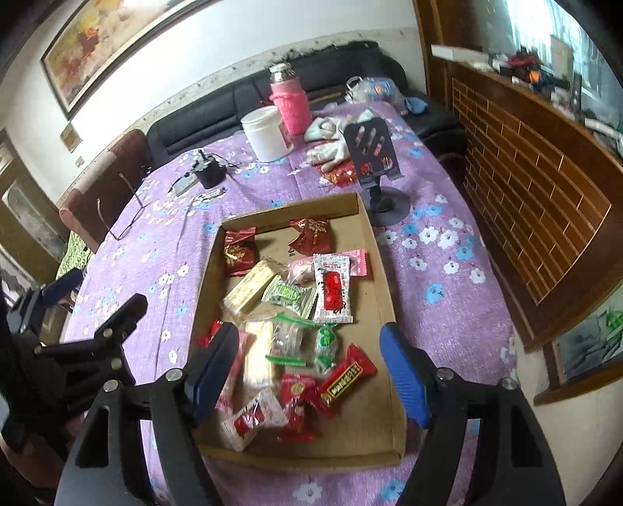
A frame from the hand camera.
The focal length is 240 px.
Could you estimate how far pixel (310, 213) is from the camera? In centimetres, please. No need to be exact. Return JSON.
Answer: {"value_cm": 32}
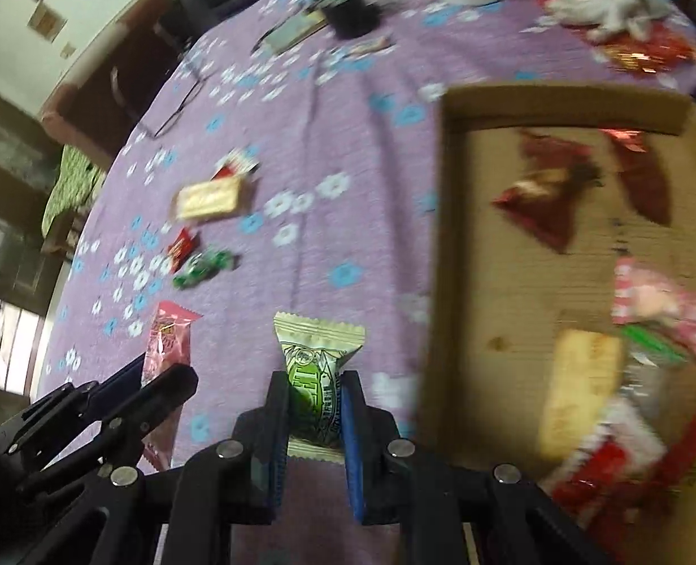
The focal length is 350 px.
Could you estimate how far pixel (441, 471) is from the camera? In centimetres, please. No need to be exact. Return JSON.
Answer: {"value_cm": 7}
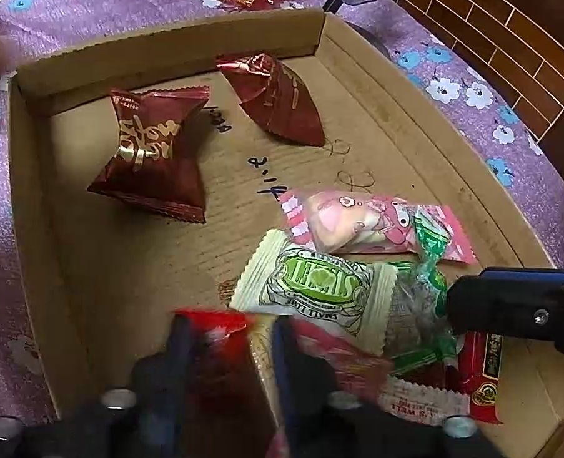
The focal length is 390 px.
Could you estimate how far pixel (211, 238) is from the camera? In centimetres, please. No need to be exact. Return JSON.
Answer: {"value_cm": 17}
